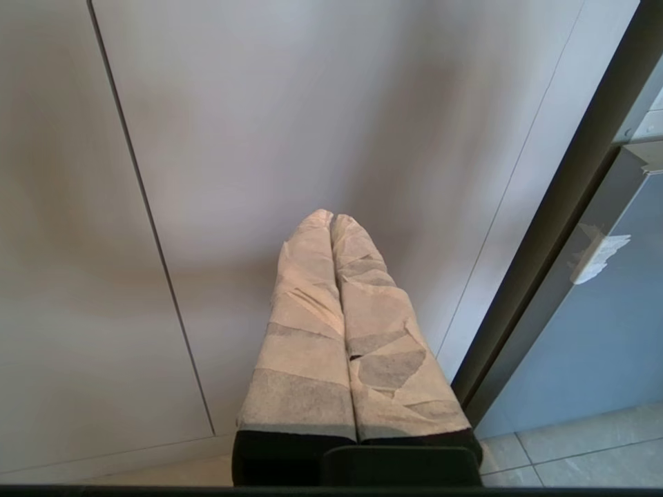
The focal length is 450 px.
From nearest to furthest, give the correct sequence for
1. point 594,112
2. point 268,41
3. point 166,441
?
point 268,41 < point 594,112 < point 166,441

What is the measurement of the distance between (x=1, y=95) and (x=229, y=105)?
0.618 ft

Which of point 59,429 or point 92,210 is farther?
point 59,429

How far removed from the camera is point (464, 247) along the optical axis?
26.59 inches

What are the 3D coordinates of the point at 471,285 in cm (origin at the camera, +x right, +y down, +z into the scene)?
(22.5, 6.1, 75.2)

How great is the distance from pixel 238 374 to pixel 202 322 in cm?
16.5

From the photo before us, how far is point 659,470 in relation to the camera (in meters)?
1.080

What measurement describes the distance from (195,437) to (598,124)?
849 mm

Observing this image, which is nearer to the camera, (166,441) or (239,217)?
(239,217)

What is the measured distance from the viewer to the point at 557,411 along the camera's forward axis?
3.513ft

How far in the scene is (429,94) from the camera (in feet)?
1.560

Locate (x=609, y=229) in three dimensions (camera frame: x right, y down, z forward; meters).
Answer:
(0.345, -0.023, 0.591)

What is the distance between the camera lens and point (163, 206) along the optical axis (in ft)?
1.533

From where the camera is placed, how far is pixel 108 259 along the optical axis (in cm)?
49.1

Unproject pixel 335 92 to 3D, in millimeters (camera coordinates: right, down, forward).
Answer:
(3, -151, 440)

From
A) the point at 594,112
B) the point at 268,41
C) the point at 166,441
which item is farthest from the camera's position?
the point at 166,441

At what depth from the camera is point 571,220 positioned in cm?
65.9

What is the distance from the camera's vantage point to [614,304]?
28.92 inches

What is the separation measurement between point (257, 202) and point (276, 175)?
4.0cm

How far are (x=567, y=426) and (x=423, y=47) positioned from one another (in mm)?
1056

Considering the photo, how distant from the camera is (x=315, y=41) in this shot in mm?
398

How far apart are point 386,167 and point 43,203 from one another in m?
0.365
